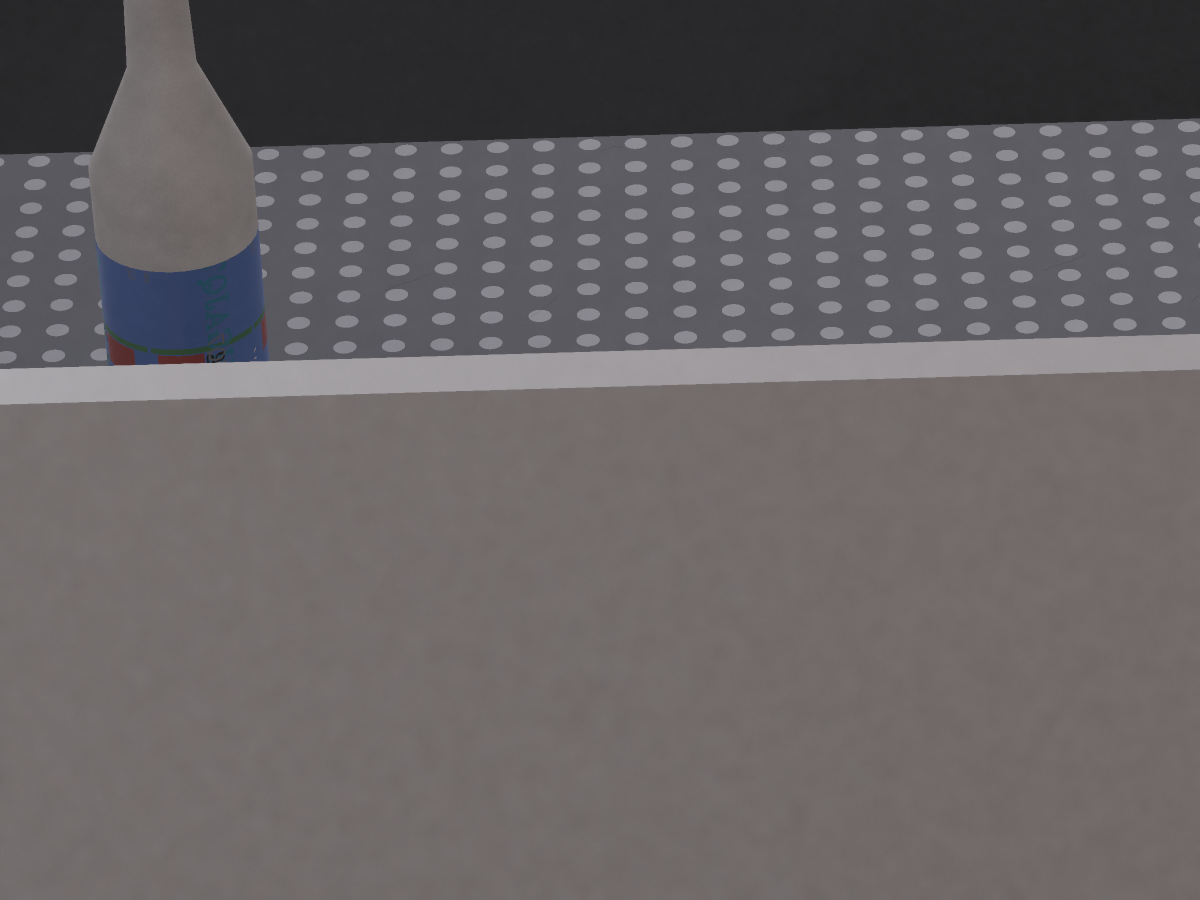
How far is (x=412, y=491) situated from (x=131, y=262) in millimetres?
885

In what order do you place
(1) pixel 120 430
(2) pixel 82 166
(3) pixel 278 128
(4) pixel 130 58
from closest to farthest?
(1) pixel 120 430 → (4) pixel 130 58 → (2) pixel 82 166 → (3) pixel 278 128

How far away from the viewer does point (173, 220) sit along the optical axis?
2.52 meters

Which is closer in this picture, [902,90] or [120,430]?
[120,430]

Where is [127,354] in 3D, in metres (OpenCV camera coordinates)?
(-0.220, -0.044, 2.574)

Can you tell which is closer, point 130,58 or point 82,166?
point 130,58

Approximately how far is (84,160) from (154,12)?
445 millimetres

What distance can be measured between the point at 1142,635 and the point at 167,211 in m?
0.91

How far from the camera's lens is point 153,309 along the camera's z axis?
2.55 m

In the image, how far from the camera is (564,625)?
1.70 m

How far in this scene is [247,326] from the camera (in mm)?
2574

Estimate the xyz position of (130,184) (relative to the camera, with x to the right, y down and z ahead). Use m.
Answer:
(-0.214, -0.121, 2.521)

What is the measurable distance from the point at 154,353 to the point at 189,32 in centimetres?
15.7

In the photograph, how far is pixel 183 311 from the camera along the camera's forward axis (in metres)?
2.55

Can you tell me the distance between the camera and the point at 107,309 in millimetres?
2573

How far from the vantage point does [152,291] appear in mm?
2546

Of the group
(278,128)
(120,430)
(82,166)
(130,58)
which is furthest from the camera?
(278,128)

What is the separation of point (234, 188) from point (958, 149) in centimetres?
51.6

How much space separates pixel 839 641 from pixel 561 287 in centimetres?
110.9

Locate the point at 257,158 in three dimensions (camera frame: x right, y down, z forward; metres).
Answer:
(-0.181, -0.154, 2.923)

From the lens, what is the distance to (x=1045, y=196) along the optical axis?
9.384 feet

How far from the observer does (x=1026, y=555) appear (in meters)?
1.69
